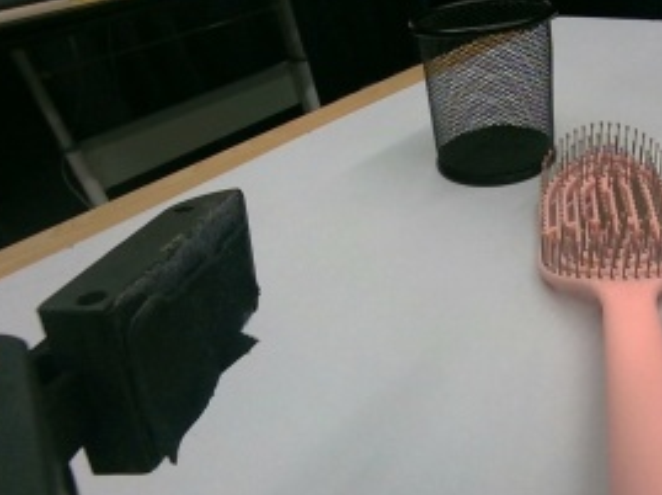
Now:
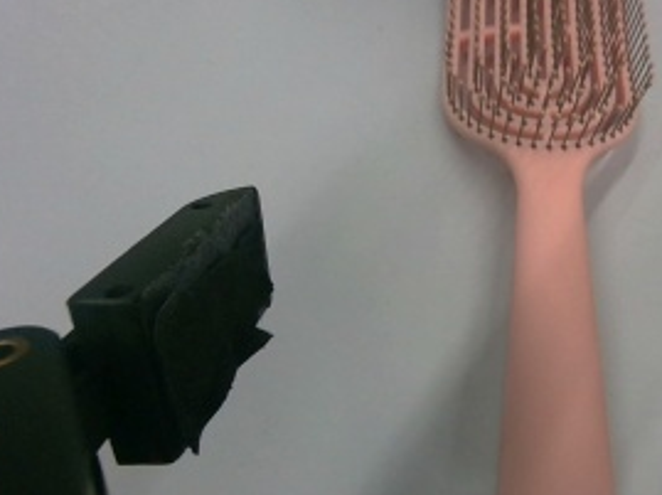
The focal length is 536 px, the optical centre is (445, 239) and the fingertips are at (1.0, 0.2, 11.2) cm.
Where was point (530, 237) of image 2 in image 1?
[616, 332]
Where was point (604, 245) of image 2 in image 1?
out of view
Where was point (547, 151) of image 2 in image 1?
[623, 279]
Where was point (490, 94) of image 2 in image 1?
[575, 256]
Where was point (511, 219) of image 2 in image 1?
[600, 336]
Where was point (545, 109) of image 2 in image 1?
[618, 259]
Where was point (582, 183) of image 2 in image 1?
[656, 301]
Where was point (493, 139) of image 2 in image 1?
[579, 278]
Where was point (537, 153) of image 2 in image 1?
[616, 281]
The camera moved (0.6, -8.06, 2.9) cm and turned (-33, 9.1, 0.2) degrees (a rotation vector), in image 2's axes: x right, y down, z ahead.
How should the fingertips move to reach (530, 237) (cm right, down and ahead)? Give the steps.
Same point in image 1: (616, 332)
Lens distortion: small
With the camera's turn undone = (616, 332) rotated by (33, -9.1, -0.2) degrees = (532, 11)
Parallax in y = 11 - 237 = -226 px
Pixels from centre = 11 - 239 = -228 px
Depth = (focal length * move down - pixels from centre * move ahead) / parallax = (536 * (-8.06) - (-228) * 2.9) / (-226) = (-4320.16 - (-661.2)) / (-226) = -3658.96 / (-226) = 16.2 cm
Right of the camera = (x - centre x) * depth / focal length = (530 - 445) * 16.2 / 536 = 2.6 cm
Down from the camera = (y - centre y) * depth / focal length = (237 - 239) * 16.2 / 536 = -0.1 cm
From the fingertips = (right, down, depth) - fingertips = (2.6, -0.1, 16.2) - (1.0, 0.2, 11.2) = (1.6, -0.3, 5.0) cm
Between the fingers? no
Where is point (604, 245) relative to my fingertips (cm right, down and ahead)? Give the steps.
Same point in image 1: out of view, so can't triangulate
Estimated depth ~ 18.5 cm
Right of the camera = (x - centre x) * depth / focal length = (604 - 445) * 18.5 / 536 = 5.5 cm
Down from the camera = (y - centre y) * depth / focal length = (245 - 239) * 18.5 / 536 = 0.2 cm
From the fingertips = (right, down, depth) - fingertips = (5.5, 0.2, 18.5) - (1.0, 0.2, 11.2) = (4.5, 0.0, 7.3) cm
Between the fingers? no
